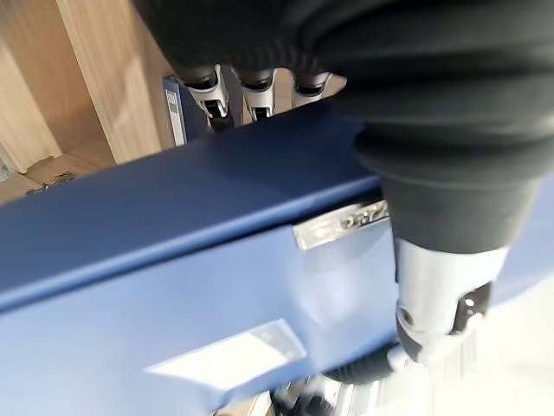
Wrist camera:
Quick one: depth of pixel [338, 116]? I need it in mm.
roughly 112 millimetres
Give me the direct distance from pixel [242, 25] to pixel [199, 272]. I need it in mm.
roughly 82 millimetres
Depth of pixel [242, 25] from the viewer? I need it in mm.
roughly 61 millimetres
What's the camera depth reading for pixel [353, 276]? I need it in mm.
roughly 134 millimetres
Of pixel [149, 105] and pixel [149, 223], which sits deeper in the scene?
pixel [149, 105]
